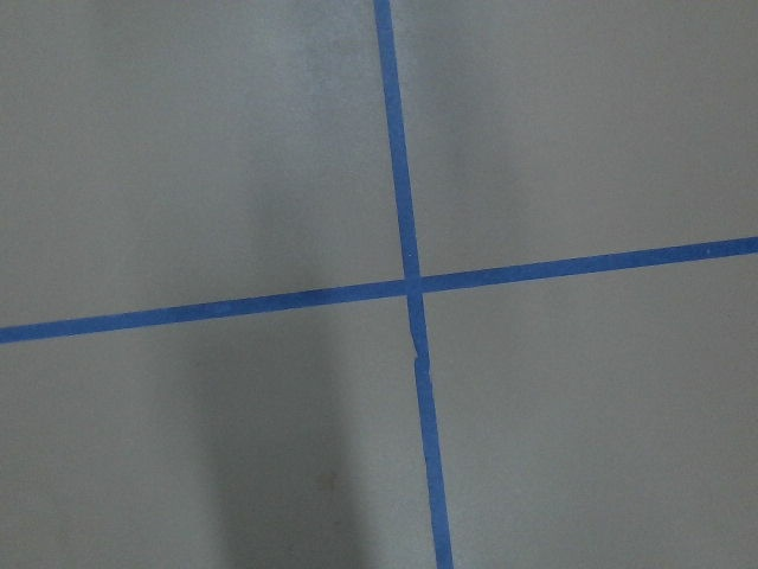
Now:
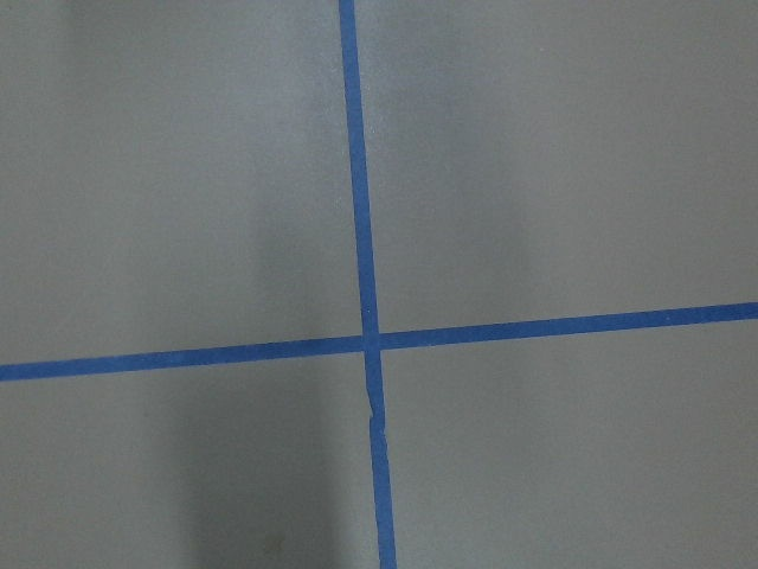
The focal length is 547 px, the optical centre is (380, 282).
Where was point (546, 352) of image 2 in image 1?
[586, 290]
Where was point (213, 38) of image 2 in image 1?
out of view
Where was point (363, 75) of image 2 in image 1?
[394, 16]
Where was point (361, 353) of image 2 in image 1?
[404, 297]
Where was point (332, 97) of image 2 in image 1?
[364, 41]
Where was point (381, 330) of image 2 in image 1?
[423, 273]
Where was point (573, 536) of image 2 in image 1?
[616, 465]
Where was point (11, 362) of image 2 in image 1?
[62, 317]
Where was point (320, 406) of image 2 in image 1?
[365, 349]
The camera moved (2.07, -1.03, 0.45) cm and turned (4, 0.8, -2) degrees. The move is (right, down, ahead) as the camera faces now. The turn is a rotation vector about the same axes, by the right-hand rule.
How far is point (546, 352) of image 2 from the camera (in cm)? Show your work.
In image 1: (586, 290)
Lens distortion: small
With the camera's turn undone = (586, 290) rotated by (-4, -0.8, 2) degrees = (577, 335)
Parallax in x = 577 - 546 = 31 px
Pixels from centre = 577 - 380 = 197 px
Depth = (focal length * move right - pixels from centre * move ahead) / parallax = (547 * 2.07 - 197 * 0.45) / 31 = (1132.29 - 88.65) / 31 = 1043.64 / 31 = 33.7 cm
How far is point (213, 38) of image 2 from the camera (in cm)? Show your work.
In image 1: out of view, so can't triangulate
Depth by eye ~ 36.1 cm
